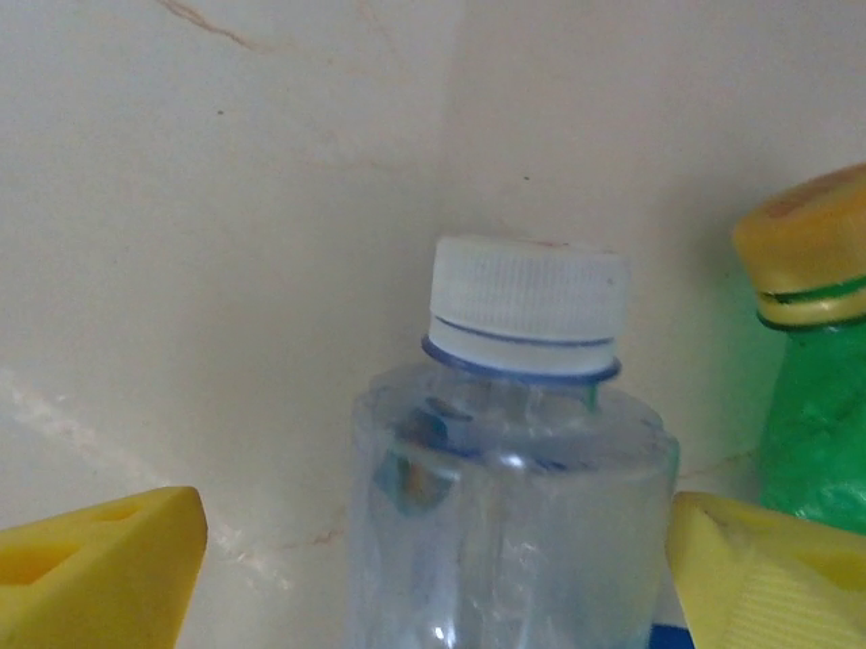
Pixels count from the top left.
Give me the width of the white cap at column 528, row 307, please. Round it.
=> 2 centimeters
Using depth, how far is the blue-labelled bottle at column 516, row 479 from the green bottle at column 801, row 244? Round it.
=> 7 centimeters
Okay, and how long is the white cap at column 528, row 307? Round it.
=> 3 centimeters
